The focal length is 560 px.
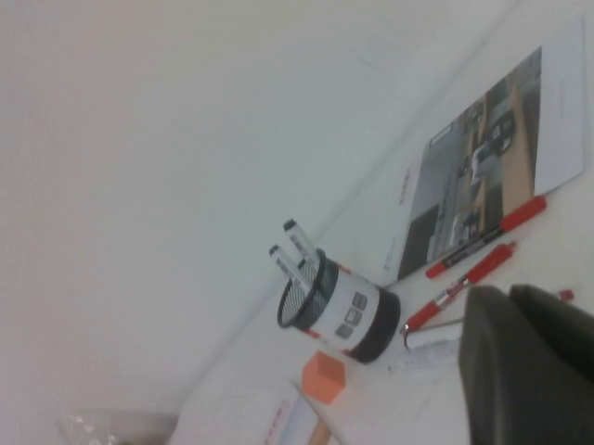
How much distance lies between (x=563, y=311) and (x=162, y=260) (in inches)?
39.90

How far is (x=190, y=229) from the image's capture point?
40.34 inches

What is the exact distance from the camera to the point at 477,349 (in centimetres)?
11.3

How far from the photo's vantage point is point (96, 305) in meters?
1.153

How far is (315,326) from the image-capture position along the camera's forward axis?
1.878 feet

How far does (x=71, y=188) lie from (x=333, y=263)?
58.2 centimetres

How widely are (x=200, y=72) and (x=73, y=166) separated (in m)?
0.284

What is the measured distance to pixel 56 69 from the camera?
86.0 centimetres

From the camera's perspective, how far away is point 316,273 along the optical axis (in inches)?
23.45

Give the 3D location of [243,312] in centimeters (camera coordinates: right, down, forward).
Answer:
(-9.3, 17.0, 112.9)

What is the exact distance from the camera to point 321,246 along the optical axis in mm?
960

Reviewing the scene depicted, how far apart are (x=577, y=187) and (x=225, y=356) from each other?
891 mm

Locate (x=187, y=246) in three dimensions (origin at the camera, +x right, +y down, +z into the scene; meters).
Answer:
(-0.190, 0.032, 1.049)

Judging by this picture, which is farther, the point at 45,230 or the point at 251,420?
the point at 45,230

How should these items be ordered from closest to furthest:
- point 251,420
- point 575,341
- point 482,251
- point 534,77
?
point 575,341 → point 482,251 → point 534,77 → point 251,420

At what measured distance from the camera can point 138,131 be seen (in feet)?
2.972

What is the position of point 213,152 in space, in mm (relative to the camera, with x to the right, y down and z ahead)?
(-124, -126, 921)

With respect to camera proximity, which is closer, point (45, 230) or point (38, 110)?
point (38, 110)

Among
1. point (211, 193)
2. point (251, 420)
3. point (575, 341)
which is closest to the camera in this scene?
point (575, 341)

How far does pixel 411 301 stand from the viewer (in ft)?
1.913

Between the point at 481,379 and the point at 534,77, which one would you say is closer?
the point at 481,379

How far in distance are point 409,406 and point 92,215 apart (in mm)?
715

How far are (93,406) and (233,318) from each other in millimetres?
478
